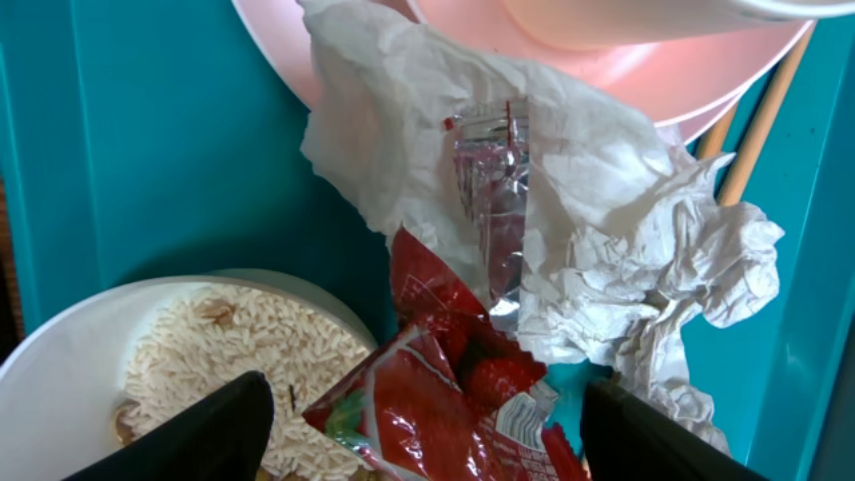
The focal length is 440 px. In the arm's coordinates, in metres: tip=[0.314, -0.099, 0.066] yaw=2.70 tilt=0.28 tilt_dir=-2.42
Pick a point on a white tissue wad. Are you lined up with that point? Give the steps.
White tissue wad: at (645, 258)
Where the gripper would land: (424, 395)
Error right in the image ~ 0.054 m
Error up in the image ~ 0.028 m
Image right, in the arm's axes = (cos(yaw), sin(yaw)) = (cos(2.70), sin(2.70)) = (-0.904, 0.427)
Image up, in the arm's axes = (-sin(yaw), cos(yaw)) = (-0.427, -0.904)
Move = error right * image right + error up * image up = 0.054 * (-0.904, 0.427) + 0.028 * (-0.427, -0.904) = (-0.061, -0.002) m
Goal = tip + move = (0.314, -0.099) + (-0.061, -0.002) = (0.253, -0.101) m
Distance to move = sqrt((-0.061)**2 + (-0.002)**2) = 0.061 m
Lined up (within 0.02 m)? 0.061 >= 0.02, so no
